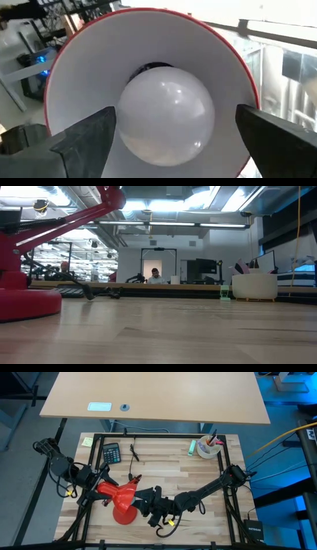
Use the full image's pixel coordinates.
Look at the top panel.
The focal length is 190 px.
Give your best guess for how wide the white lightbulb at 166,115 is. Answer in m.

About 0.057 meters across.

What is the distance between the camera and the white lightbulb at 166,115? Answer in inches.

Roughly 4.0 inches from the viewpoint.

